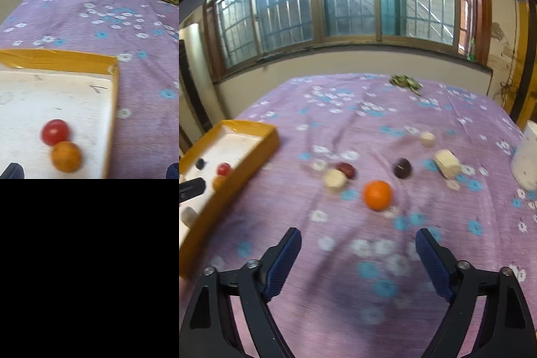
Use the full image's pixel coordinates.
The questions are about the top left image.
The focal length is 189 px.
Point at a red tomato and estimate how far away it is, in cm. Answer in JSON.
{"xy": [55, 132], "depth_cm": 19.3}
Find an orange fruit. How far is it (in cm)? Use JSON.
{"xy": [67, 157], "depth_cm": 17.4}
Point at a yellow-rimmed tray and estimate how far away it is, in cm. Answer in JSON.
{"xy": [48, 57], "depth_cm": 26.3}
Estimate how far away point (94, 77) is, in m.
0.274
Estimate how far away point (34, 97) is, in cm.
25.3
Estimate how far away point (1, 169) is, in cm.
18.9
